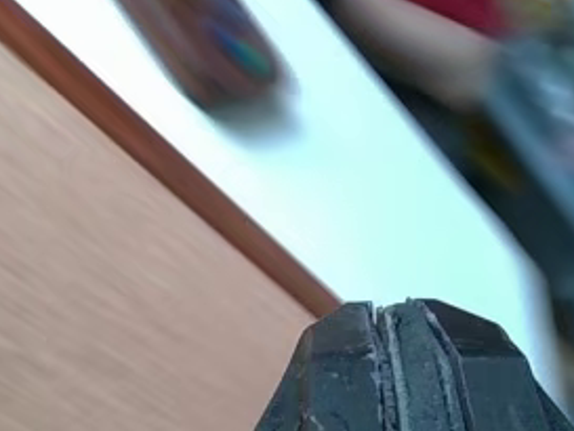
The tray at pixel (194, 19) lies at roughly 30.9 cm from the camera.
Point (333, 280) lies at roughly 30.9 cm from the camera.
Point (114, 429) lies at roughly 17.3 cm from the camera.
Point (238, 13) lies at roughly 35.2 cm from the camera.
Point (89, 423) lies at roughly 16.9 cm from the camera.
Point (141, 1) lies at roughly 30.0 cm from the camera.
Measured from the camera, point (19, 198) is 19.4 cm away.
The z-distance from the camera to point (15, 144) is 20.6 cm.
